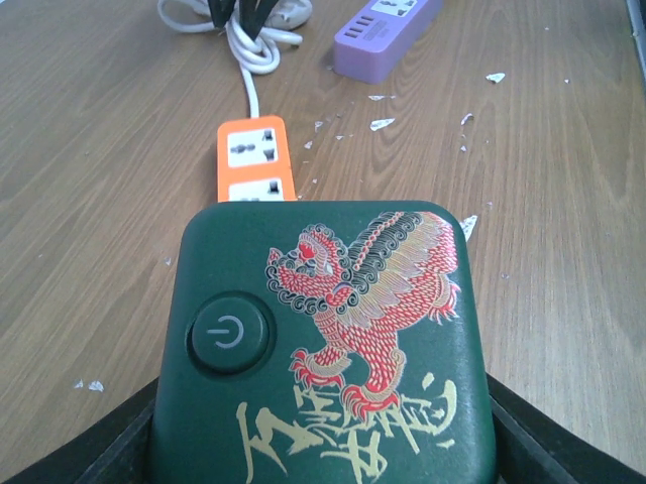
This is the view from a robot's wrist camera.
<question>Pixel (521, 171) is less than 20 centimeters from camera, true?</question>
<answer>nope</answer>
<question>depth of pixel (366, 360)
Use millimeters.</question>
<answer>approx. 65 millimeters</answer>
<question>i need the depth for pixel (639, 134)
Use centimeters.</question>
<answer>approx. 30.3 centimeters</answer>
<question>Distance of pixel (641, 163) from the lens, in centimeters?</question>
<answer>approx. 28.7 centimeters</answer>
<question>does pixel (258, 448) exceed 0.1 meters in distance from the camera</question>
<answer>nope</answer>
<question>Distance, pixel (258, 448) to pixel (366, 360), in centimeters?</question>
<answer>approx. 2.2 centimeters</answer>
